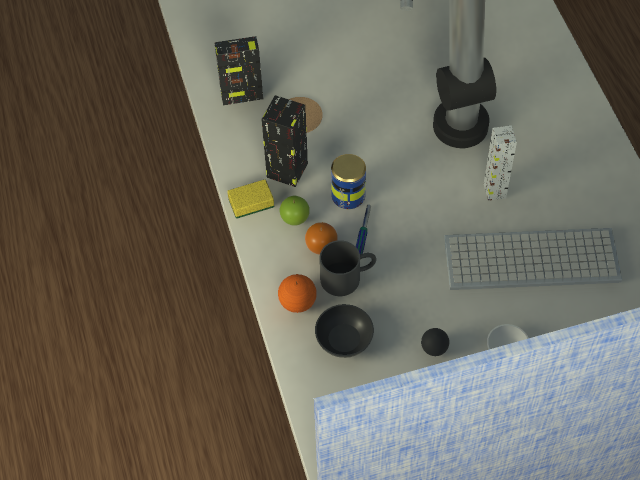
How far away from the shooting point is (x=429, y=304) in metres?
2.591

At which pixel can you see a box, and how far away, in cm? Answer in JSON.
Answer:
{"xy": [499, 162], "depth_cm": 261.2}

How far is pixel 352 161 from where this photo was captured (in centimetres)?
265.5

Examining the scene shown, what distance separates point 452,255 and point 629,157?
487 millimetres

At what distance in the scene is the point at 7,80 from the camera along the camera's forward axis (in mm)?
3934

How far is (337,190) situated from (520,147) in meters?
0.444

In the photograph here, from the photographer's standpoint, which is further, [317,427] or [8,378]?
[8,378]

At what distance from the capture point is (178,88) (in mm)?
3905

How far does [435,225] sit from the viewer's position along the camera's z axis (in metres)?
2.696

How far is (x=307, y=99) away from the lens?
288.4 centimetres

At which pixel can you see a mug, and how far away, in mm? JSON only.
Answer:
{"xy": [342, 267], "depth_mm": 2638}

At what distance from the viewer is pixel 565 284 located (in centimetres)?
260.6

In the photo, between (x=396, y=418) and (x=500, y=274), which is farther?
(x=500, y=274)

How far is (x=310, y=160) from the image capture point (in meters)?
2.795

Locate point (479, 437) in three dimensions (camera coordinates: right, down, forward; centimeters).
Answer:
(26.7, 33.1, 210.0)

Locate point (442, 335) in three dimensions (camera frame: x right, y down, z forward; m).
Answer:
(0.244, 0.190, 2.491)

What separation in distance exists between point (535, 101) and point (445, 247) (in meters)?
0.461

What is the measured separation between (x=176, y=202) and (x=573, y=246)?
1.410 m
